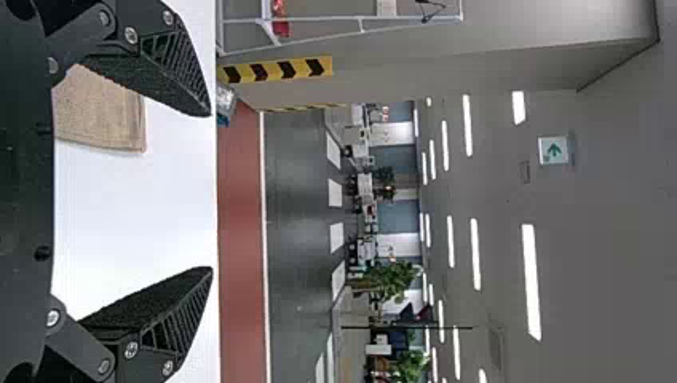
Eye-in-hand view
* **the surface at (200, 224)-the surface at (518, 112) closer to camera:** The surface at (200, 224).
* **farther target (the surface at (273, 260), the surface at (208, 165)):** The surface at (273, 260).
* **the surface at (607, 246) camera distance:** 2.51 meters.
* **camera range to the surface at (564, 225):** 3.11 meters.
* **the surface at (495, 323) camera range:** 5.24 meters.
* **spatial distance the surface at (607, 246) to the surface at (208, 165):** 2.93 meters.
